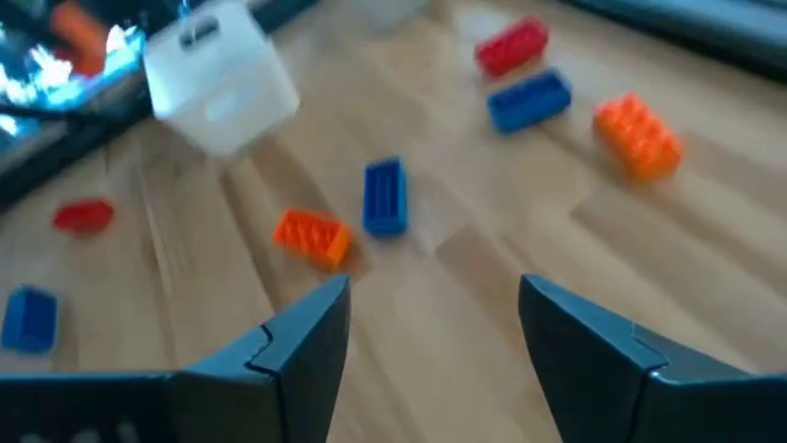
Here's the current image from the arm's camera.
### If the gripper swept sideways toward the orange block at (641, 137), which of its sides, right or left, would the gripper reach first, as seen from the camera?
left

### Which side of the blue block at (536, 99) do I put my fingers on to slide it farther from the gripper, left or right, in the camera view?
left

